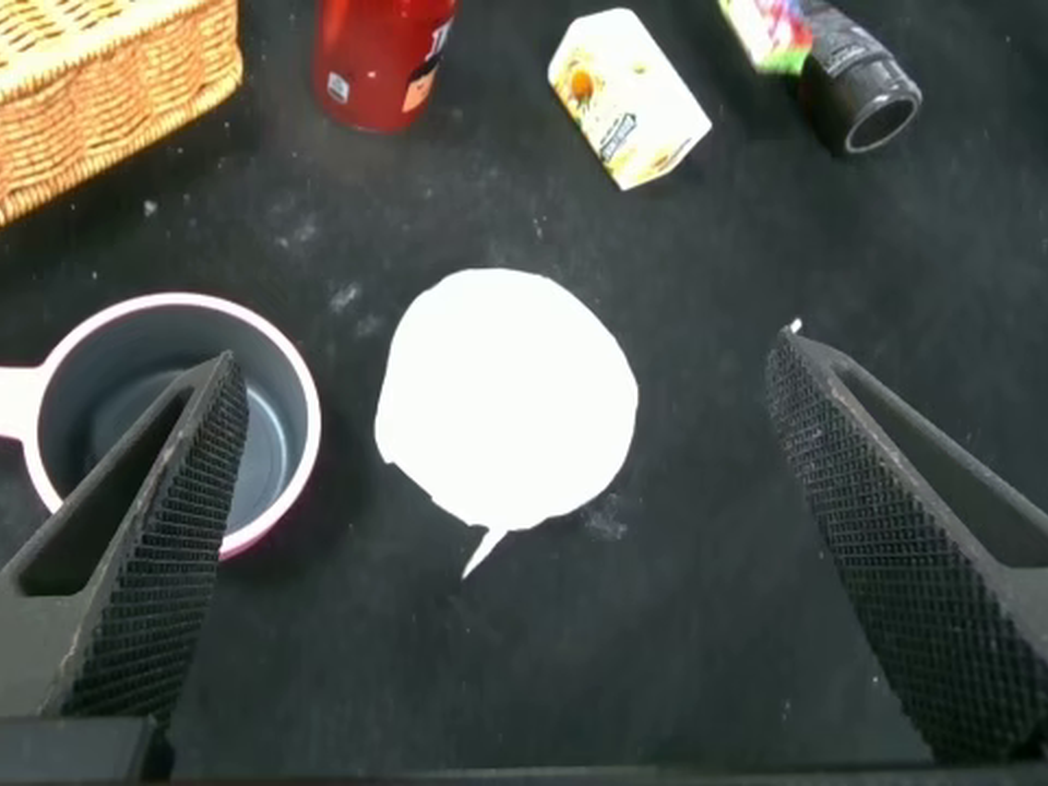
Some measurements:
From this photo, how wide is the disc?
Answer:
~4.1 inches
